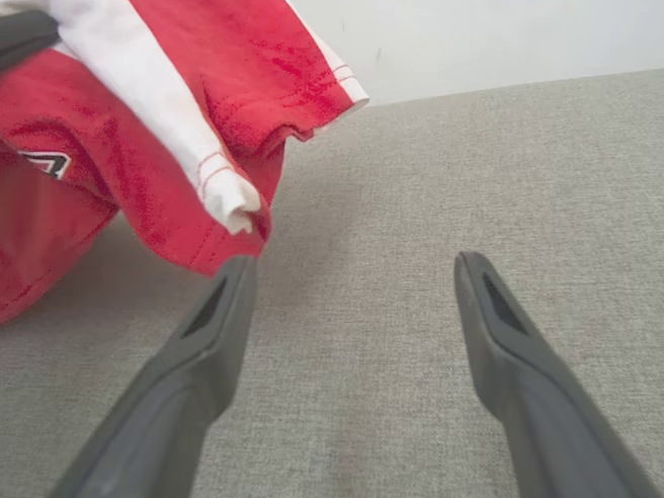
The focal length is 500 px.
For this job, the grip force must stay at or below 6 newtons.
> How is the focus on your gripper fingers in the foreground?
Blurry and out of focus.
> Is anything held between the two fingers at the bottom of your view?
No, the space between those two fingers is empty.
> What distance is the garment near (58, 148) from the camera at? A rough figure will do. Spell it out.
Seven inches.
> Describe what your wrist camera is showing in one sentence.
A red garment with white trim hangs over a grey, fabric-textured surface at the upper left, with two dark gripper fingers in the foreground and a pale wall behind.
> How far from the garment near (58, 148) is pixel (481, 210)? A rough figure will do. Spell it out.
Seven inches.
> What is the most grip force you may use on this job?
The grip force may be at most 6 newtons.
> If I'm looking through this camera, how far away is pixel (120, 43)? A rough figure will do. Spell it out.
Six inches.
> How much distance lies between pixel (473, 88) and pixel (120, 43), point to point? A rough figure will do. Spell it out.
Twenty inches.
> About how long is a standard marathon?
About 42.2 kilometres.
